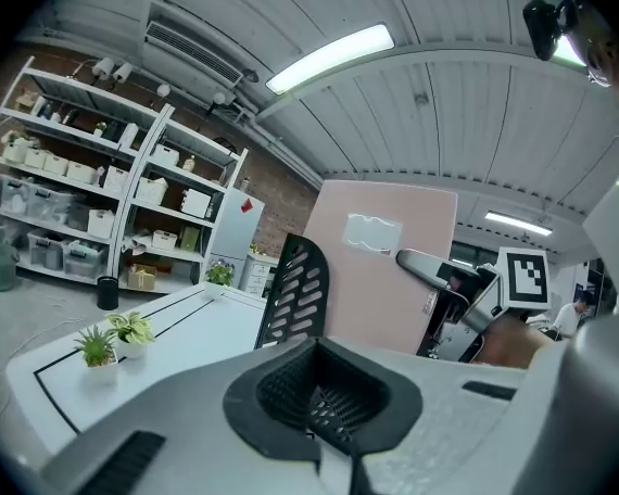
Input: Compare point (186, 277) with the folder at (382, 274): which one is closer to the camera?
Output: folder at (382, 274)
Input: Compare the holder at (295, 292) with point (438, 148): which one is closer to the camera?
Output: holder at (295, 292)
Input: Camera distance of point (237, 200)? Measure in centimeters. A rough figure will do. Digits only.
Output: 198
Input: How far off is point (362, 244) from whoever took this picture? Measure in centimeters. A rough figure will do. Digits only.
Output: 25
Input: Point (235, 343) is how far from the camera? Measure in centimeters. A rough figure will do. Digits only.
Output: 38
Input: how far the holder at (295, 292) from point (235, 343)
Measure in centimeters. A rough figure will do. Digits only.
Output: 28
